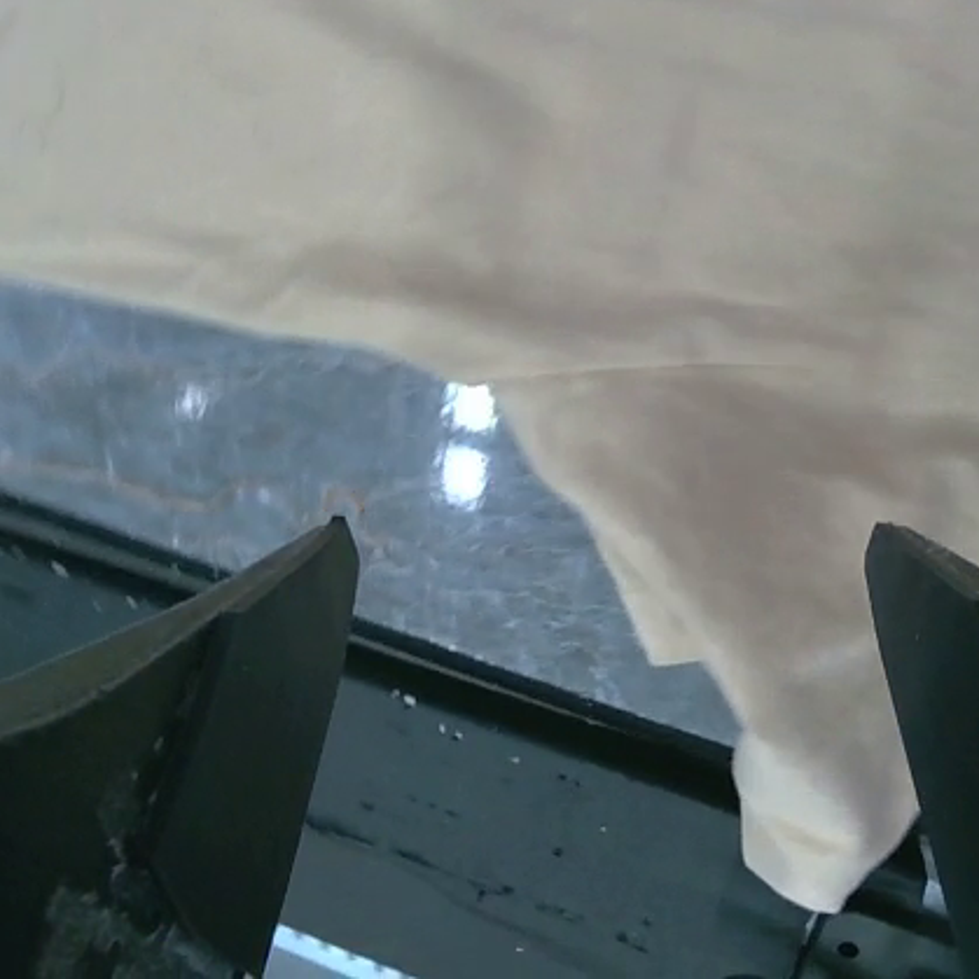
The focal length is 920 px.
Distance the end effector must still advance to come level with the tan cloth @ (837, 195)? Give it in mm. Answer in a sentence.
The axial distance from the jaws to the tan cloth is 107 millimeters.
Which way, and how far, should the hand shift sideways to be centered on the tan cloth? Give it in mm. Answer in a sentence.
The side-to-side move that centers the gripper on the tan cloth is 56 millimeters to the right.
